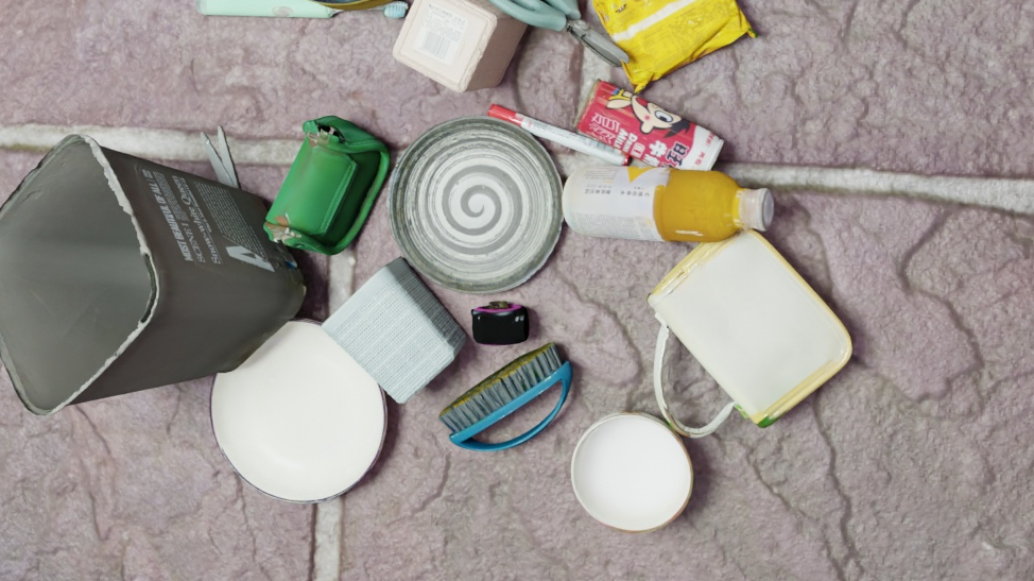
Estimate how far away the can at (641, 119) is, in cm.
92.0
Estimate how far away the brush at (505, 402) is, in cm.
95.9
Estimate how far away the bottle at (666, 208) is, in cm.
88.6
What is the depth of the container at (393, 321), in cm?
96.1
